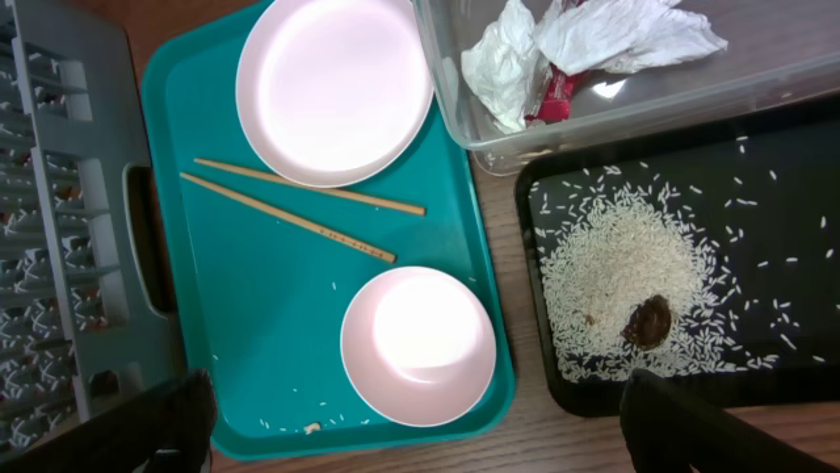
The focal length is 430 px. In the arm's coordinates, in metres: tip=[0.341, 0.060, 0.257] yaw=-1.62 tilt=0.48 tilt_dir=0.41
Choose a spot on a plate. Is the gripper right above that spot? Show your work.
Plate: pixel (334, 80)
Where the gripper would land: (490, 279)
Error right in the picture ≈ -0.140 m
Error up in the picture ≈ 0.172 m
Picture right, in the arm's axes = (cos(yaw), sin(yaw)) = (cos(-1.62), sin(-1.62)) = (-0.049, -0.999)
Picture up, in the arm's axes = (-sin(yaw), cos(yaw)) = (0.999, -0.049)
Move = error right × picture right + error up × picture up = -0.140 × (-0.049, -0.999) + 0.172 × (0.999, -0.049) = (0.179, 0.131) m
Goal = tip + move = (0.341, 0.060) + (0.179, 0.131) = (0.520, 0.191) m
Length of the move = √(0.179² + 0.131²) = 0.222 m
Lined up (within 0.02 m)? 0.222 ≥ 0.02, so no
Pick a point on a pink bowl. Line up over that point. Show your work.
Pink bowl: pixel (418, 340)
Where the gripper would land: (490, 279)
Error right in the picture ≈ -0.059 m
Error up in the picture ≈ -0.053 m
Picture right, in the arm's axes = (cos(yaw), sin(yaw)) = (cos(-1.62), sin(-1.62)) = (-0.049, -0.999)
Picture up, in the arm's axes = (-sin(yaw), cos(yaw)) = (0.999, -0.049)
Move = error right × picture right + error up × picture up = -0.059 × (-0.049, -0.999) + (-0.053) × (0.999, -0.049) = (-0.050, 0.062) m
Goal = tip + move = (0.341, 0.060) + (-0.050, 0.062) = (0.291, 0.122) m
Length of the move = √((-0.050)² + 0.062²) = 0.080 m
Lined up before moving (within 0.02 m)? 0.080 ≥ 0.02, so no
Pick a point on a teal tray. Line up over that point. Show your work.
Teal tray: pixel (257, 268)
Where the gripper would land: (490, 279)
Error right in the picture ≈ -0.218 m
Error up in the picture ≈ 0.002 m
Picture right, in the arm's axes = (cos(yaw), sin(yaw)) = (cos(-1.62), sin(-1.62)) = (-0.049, -0.999)
Picture up, in the arm's axes = (-sin(yaw), cos(yaw)) = (0.999, -0.049)
Move = error right × picture right + error up × picture up = -0.218 × (-0.049, -0.999) + 0.002 × (0.999, -0.049) = (0.013, 0.218) m
Goal = tip + move = (0.341, 0.060) + (0.013, 0.218) = (0.354, 0.278) m
Length of the move = √(0.013² + 0.218²) = 0.218 m
Lined up before moving (within 0.02 m)? 0.218 ≥ 0.02, so no
